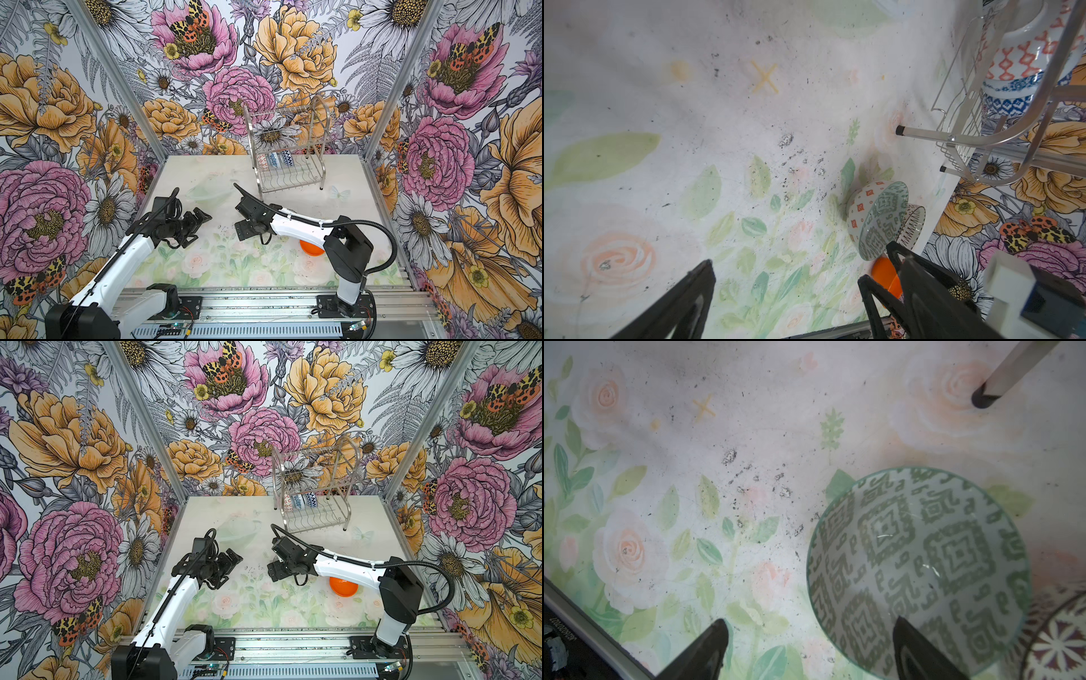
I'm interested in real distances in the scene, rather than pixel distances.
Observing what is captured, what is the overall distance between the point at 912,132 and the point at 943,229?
25.13 inches

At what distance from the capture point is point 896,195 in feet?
1.019

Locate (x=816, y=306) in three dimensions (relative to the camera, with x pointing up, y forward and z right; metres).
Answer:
(-0.228, 0.349, 0.001)

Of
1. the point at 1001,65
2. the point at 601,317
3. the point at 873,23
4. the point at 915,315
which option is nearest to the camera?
the point at 915,315

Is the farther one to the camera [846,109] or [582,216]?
[846,109]

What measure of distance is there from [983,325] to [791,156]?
0.177 m

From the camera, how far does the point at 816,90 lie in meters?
0.203

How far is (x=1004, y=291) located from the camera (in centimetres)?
16.1

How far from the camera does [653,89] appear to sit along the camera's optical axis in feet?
0.395

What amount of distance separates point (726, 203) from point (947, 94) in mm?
485

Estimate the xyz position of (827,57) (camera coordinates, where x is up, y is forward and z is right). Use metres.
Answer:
(0.110, 0.198, 0.013)

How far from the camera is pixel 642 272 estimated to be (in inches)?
5.99

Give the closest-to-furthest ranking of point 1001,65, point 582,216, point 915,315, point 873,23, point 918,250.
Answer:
point 915,315 → point 582,216 → point 873,23 → point 1001,65 → point 918,250

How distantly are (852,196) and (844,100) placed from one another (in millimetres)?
138

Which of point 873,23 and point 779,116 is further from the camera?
point 873,23

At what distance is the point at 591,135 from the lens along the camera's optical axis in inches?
4.33

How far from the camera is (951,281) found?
0.233m

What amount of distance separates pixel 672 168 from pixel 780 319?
268 mm

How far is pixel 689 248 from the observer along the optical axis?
0.170 m

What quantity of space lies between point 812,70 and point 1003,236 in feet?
2.805

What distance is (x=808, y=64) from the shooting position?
0.612 feet

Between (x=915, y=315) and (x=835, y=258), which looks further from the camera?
(x=835, y=258)

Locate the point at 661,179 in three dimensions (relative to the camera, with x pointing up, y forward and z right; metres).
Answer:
(-0.007, 0.140, -0.116)
